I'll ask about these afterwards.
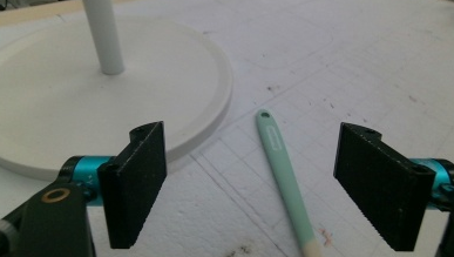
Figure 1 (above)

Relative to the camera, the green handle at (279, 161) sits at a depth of 0.18 m.
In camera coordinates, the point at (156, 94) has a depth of 0.21 m.
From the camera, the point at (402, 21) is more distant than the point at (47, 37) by 0.16 m.
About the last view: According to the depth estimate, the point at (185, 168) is 0.17 m from the camera.
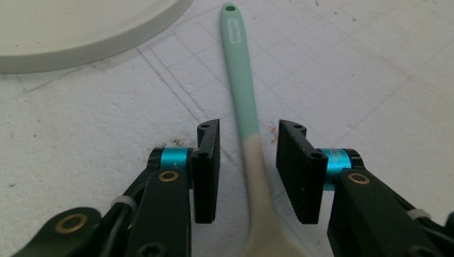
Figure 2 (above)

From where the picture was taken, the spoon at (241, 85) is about 0.13 m away.
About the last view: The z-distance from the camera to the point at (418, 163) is 0.12 m.
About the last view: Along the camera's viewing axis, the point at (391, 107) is 0.13 m out.
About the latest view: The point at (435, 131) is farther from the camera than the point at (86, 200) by 0.03 m.
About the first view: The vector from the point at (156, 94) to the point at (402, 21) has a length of 0.42 m.
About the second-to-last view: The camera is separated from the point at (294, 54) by 0.30 m.
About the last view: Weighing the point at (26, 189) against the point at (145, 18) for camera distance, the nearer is the point at (26, 189).
